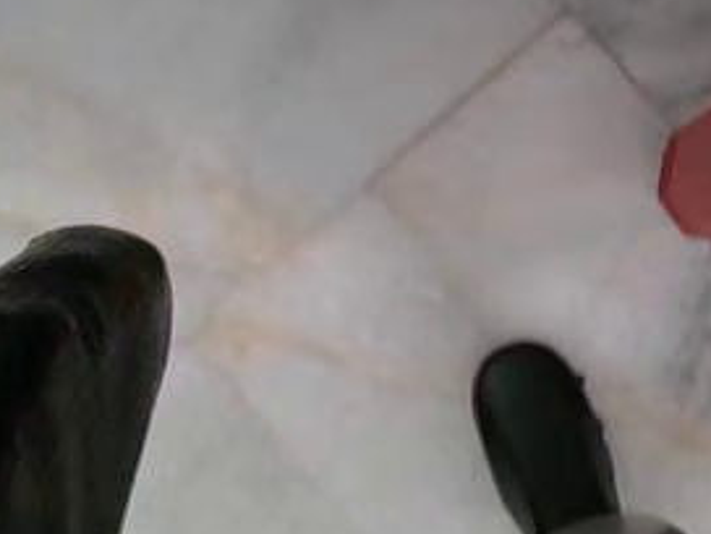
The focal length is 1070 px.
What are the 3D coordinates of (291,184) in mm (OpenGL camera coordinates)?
(-39, 51, -669)

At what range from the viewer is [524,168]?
2.146 ft

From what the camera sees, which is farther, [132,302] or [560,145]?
[560,145]

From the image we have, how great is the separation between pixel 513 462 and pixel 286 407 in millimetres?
146

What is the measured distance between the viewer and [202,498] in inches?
26.64

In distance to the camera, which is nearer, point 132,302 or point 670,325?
point 132,302

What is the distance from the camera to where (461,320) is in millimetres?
660

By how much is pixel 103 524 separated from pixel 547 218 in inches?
22.95

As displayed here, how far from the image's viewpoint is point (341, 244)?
2.188ft

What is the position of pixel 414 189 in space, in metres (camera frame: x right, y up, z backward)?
(0.037, 0.048, -0.662)

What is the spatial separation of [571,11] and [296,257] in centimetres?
22.8

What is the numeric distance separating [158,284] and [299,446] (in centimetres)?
57.9

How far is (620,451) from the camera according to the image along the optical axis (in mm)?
651

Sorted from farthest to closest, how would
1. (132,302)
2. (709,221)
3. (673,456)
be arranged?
(673,456) > (709,221) > (132,302)

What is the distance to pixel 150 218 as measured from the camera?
0.680m

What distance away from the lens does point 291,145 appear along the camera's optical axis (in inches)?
26.34

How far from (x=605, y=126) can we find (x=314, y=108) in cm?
18.0

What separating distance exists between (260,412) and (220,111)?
0.617 feet

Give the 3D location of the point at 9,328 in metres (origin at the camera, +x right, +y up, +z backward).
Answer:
(-0.024, -0.004, -0.077)

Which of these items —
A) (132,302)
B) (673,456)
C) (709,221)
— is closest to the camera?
(132,302)

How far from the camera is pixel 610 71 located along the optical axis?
0.647 meters

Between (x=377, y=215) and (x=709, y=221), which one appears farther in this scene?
(x=377, y=215)

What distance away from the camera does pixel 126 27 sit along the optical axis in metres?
0.679
